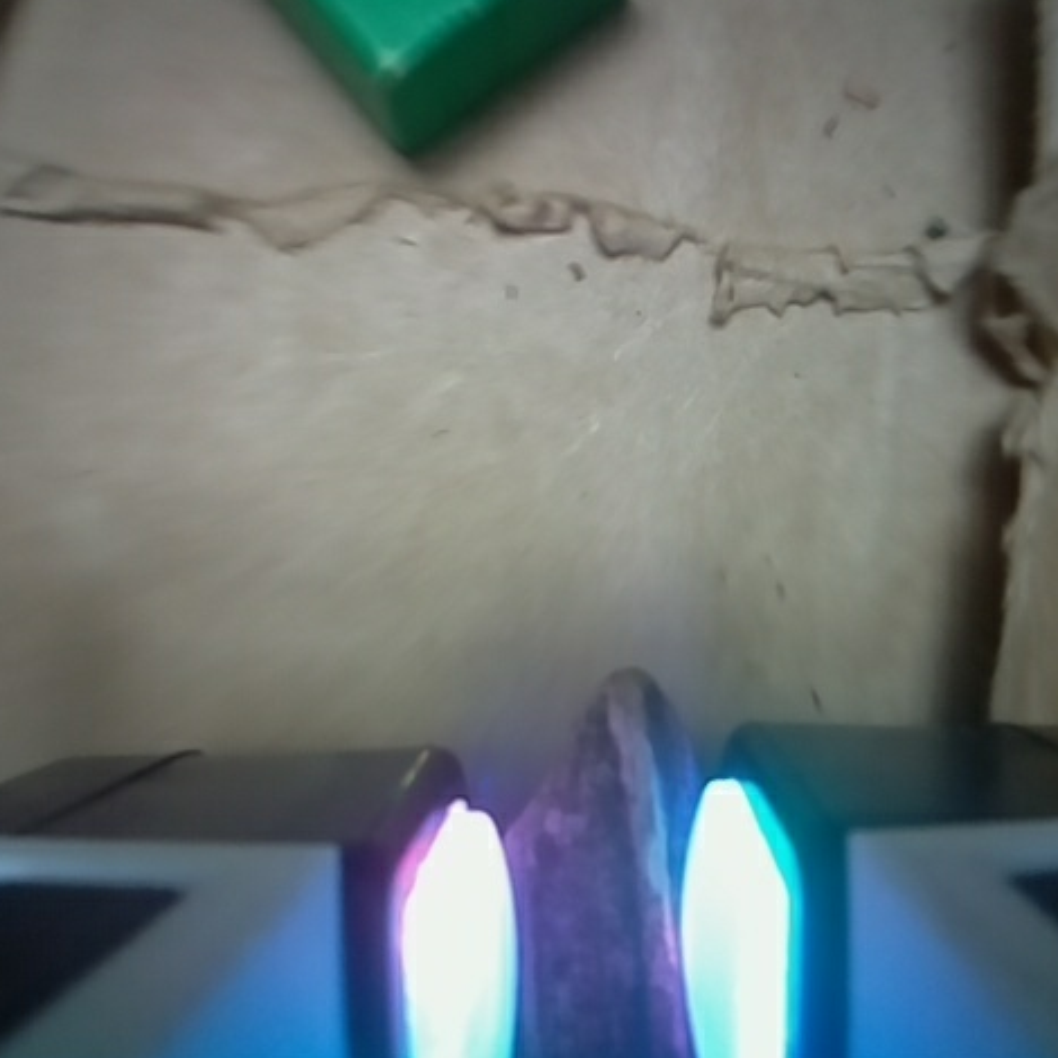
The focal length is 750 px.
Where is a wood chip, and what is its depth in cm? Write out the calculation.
Pixel: (602, 888)
Opposite edges: (509, 866), (680, 866)
Apparent span = 680 - 509 = 171 px
Physical span ≈ 1.7 cm
Distance from the camera = focal length · physical span / apparent span = 750 · 1.7 / 171 = 7.5 cm
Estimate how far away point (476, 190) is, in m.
0.072
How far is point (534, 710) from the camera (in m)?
0.073
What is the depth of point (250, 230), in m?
0.071
